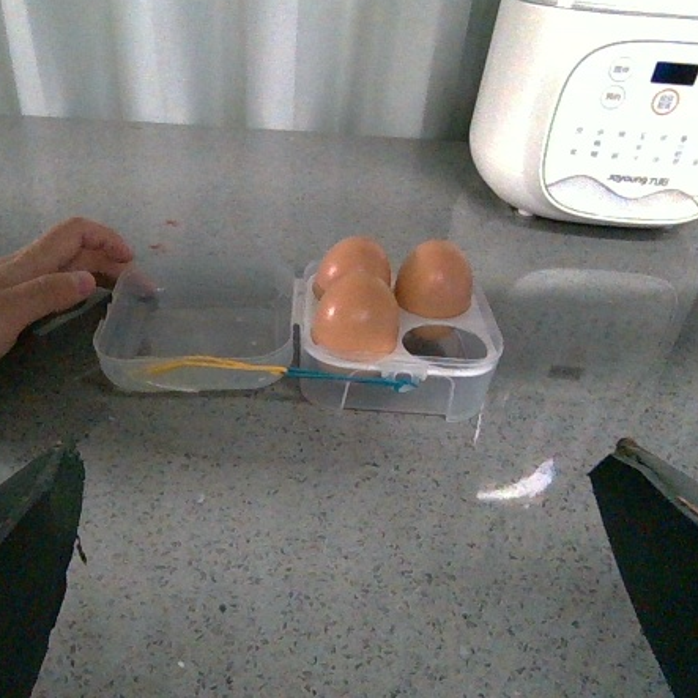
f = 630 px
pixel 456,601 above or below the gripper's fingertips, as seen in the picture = below
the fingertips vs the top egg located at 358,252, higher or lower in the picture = lower
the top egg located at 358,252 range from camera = 33.9 centimetres
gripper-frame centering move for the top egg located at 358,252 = right by 3.2 centimetres; down by 6.4 centimetres
